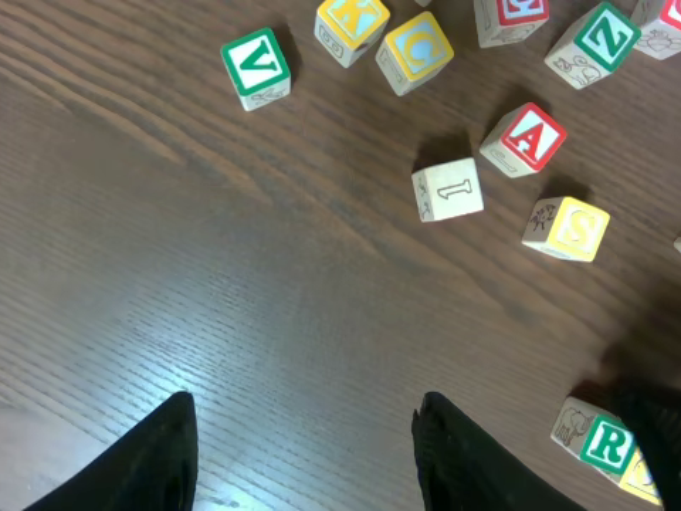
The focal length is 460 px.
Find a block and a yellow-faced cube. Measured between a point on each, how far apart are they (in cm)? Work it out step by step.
Block: at (414, 56), depth ≈ 25.3 cm
Yellow-faced cube: at (565, 227), depth ≈ 26.0 cm
Gap across the image ≈ 12.8 cm
Depth gap = 26.0 - 25.3 = 0.7 cm
Distance = √(gap across the image² + depth gap²) = √(12.8² + 0.7²) = 12.8 cm
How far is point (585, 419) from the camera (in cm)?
27.3
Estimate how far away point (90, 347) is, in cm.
28.6
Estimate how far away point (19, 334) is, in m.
0.284
